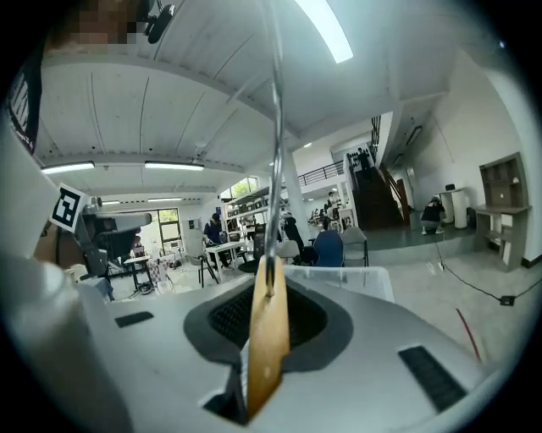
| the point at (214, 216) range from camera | 300.7 cm |
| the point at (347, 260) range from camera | 153.6 cm |
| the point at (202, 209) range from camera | 562.3 cm |
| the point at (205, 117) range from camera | 151.8 cm |
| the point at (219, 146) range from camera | 238.0 cm |
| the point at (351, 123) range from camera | 176.0 cm |
